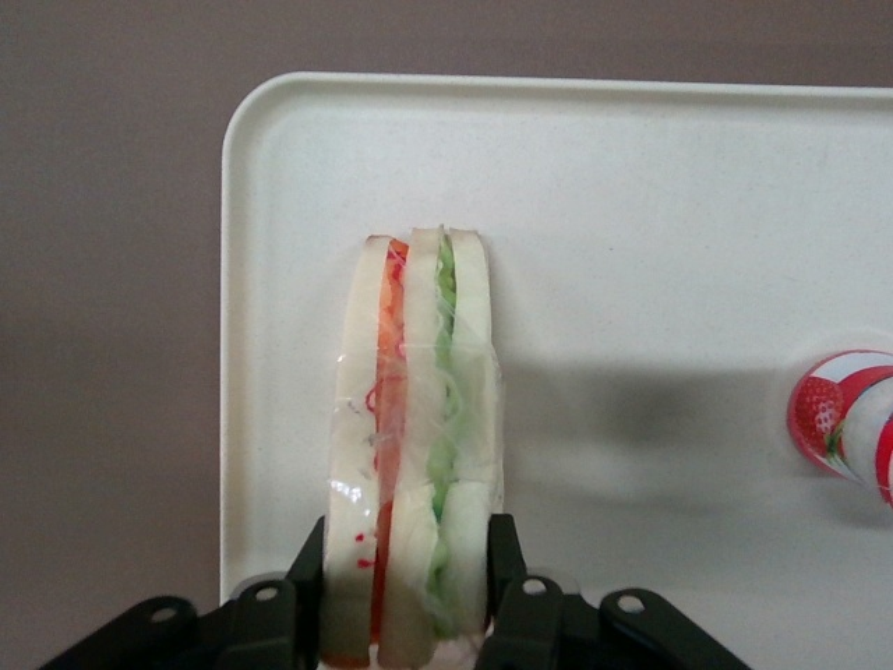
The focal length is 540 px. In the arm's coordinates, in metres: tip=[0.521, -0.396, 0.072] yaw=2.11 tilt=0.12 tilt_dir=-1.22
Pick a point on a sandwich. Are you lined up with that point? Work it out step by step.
Sandwich: at (419, 461)
Going straight down, the gripper lands at: (410, 516)
Offset right in the image ≈ 0.005 m
Offset up in the image ≈ 0.022 m
Image right, in the arm's axes = (cos(yaw), sin(yaw)) = (cos(2.11), sin(2.11)) = (-0.513, 0.858)
Image up, in the arm's axes = (-sin(yaw), cos(yaw)) = (-0.858, -0.513)
Move = offset right · image right + offset up · image up = 0.005 · (-0.513, 0.858) + 0.022 · (-0.858, -0.513) = (-0.021, -0.007) m
Goal = tip + move = (0.521, -0.396) + (-0.021, -0.007) = (0.500, -0.403) m
Length of the move = √((-0.021)² + (-0.007)²) = 0.022 m
Lined up (within 0.02 m)? 0.022 ≥ 0.02, so no
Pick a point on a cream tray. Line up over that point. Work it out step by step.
Cream tray: at (628, 210)
Going straight down, the gripper lands at: (410, 516)
Offset right in the image ≈ 0.074 m
Offset up in the image ≈ 0.095 m
Image right, in the arm's axes = (cos(yaw), sin(yaw)) = (cos(2.11), sin(2.11)) = (-0.513, 0.858)
Image up, in the arm's axes = (-sin(yaw), cos(yaw)) = (-0.858, -0.513)
Move = offset right · image right + offset up · image up = 0.074 · (-0.513, 0.858) + 0.095 · (-0.858, -0.513) = (-0.119, 0.015) m
Goal = tip + move = (0.521, -0.396) + (-0.119, 0.015) = (0.402, -0.381) m
Length of the move = √((-0.119)² + 0.015²) = 0.120 m
Lined up to begin with (within 0.02 m)? 0.120 ≥ 0.02, so no
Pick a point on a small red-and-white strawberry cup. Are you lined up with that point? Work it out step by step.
Small red-and-white strawberry cup: at (843, 419)
Going straight down, the gripper lands at: (410, 516)
Offset right in the image ≈ 0.139 m
Offset up in the image ≈ 0.023 m
Image right, in the arm's axes = (cos(yaw), sin(yaw)) = (cos(2.11), sin(2.11)) = (-0.513, 0.858)
Image up, in the arm's axes = (-sin(yaw), cos(yaw)) = (-0.858, -0.513)
Move = offset right · image right + offset up · image up = 0.139 · (-0.513, 0.858) + 0.023 · (-0.858, -0.513) = (-0.091, 0.107) m
Goal = tip + move = (0.521, -0.396) + (-0.091, 0.107) = (0.430, -0.289) m
Length of the move = √((-0.091)² + 0.107²) = 0.140 m
Lined up (within 0.02 m)? 0.140 ≥ 0.02, so no
